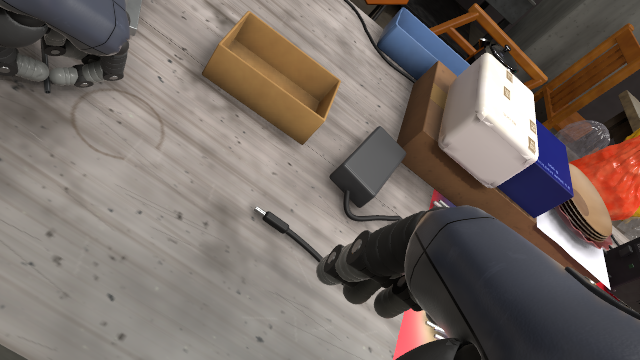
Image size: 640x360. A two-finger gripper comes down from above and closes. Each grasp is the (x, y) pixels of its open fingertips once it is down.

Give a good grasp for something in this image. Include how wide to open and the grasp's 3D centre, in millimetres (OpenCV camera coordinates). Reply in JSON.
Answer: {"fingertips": [[340, 150], [383, 195]], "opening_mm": 72, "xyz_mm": [48, -8, 528]}

